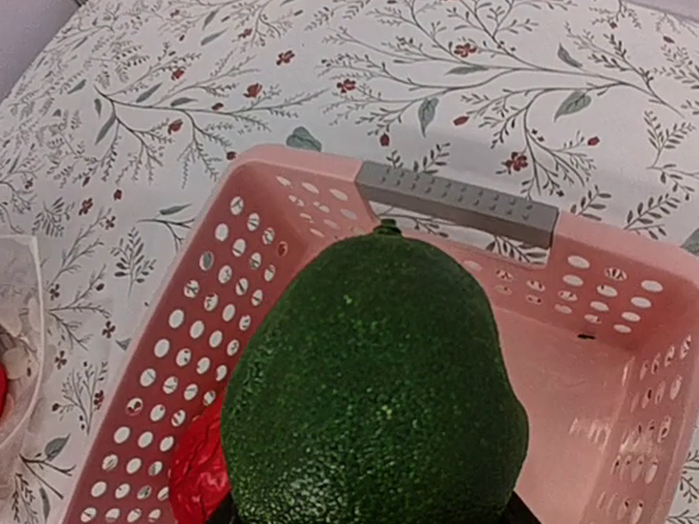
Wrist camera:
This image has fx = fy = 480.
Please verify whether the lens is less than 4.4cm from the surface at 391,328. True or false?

false

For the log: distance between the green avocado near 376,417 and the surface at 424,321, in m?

0.019m

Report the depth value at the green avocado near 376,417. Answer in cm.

6.9cm

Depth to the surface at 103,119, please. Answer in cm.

41.8cm

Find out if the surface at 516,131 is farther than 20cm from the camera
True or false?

true

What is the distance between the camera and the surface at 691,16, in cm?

27.6cm

